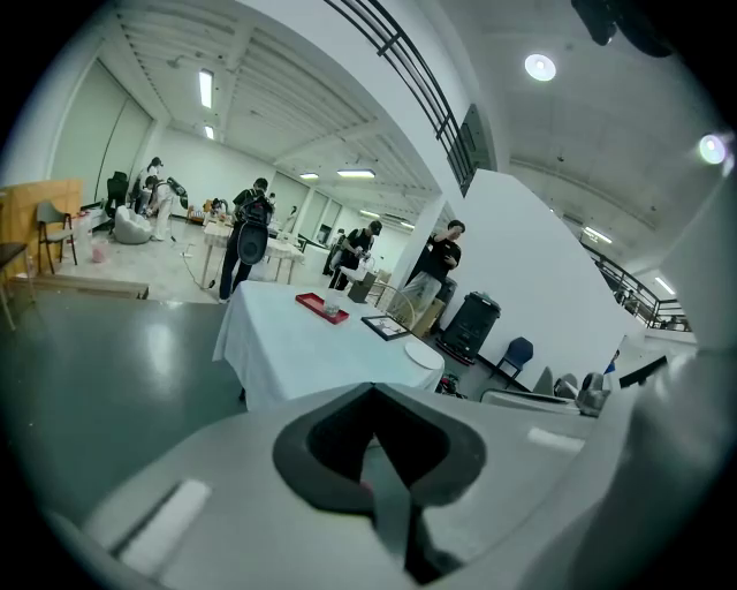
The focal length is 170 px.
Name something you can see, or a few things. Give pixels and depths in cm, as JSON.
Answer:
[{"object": "cup", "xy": [333, 304], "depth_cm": 58.1}]

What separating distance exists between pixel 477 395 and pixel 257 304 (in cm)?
231.3

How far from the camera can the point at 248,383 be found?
0.355 m

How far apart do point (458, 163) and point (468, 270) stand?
2.116m

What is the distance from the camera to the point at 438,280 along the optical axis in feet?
7.343

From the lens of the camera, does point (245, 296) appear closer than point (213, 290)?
Yes

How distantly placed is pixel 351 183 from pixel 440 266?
3.811 m

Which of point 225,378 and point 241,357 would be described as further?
point 225,378

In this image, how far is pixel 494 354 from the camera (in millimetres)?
2535

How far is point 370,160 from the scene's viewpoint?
2.949 metres

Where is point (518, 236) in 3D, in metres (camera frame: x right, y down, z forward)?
(2.598, -1.046, 2.398)

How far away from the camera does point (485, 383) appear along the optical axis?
2.036m

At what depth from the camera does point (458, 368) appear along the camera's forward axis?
2189mm

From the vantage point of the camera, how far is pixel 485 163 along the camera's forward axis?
3.234 metres

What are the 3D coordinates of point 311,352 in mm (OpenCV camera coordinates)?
(-140, 134, 398)

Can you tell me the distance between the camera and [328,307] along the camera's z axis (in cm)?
58.4

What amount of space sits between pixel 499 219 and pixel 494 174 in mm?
1040
